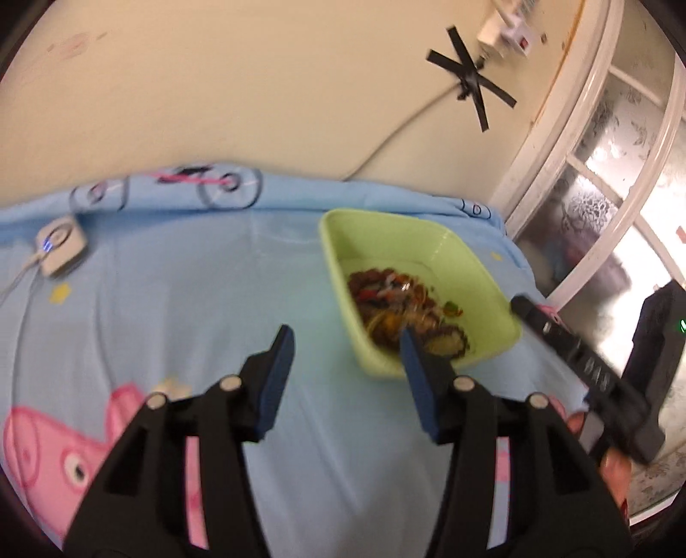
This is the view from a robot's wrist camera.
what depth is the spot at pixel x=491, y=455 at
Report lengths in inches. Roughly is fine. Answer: 2
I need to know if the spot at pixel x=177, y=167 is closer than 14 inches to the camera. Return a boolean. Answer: True
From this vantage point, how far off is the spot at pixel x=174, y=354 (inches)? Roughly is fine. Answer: 6
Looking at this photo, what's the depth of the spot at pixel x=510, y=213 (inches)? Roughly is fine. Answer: 21
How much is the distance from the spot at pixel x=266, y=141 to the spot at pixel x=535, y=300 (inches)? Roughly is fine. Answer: 18
